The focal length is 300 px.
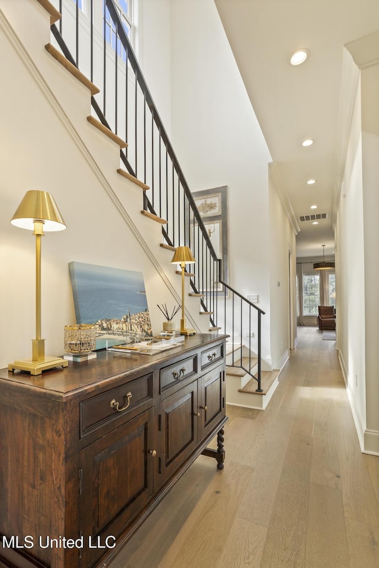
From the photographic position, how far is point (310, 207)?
606 cm

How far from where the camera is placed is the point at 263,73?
253 cm

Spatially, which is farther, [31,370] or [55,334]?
[55,334]

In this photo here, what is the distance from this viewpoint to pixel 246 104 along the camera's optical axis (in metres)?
4.47

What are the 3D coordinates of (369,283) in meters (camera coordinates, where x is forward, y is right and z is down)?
(2.39, 1.45, -0.01)

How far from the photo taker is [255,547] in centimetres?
146

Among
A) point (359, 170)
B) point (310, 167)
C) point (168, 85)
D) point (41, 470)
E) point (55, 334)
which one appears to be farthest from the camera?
point (168, 85)

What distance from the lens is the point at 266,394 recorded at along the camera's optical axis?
3.35m

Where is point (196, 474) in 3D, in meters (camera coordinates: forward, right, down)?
(2.06, 0.05, 1.32)

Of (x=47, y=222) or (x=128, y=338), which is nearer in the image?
(x=47, y=222)

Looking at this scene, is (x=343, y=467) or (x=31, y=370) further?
(x=343, y=467)

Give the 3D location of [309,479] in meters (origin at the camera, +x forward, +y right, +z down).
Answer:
(2.01, 0.81, 1.32)

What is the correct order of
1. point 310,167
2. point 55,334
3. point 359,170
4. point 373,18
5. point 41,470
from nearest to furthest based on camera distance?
point 41,470
point 55,334
point 373,18
point 359,170
point 310,167

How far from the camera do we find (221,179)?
15.1ft

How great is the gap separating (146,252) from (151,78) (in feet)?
13.2

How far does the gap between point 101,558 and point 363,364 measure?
7.67 ft

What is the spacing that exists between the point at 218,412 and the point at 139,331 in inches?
33.8

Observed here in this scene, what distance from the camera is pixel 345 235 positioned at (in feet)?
13.8

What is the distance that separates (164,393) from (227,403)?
2.20 m

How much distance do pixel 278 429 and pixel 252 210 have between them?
2887 millimetres

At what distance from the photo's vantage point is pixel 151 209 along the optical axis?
235cm

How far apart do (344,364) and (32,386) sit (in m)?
4.78

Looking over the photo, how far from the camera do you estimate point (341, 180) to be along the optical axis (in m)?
4.34
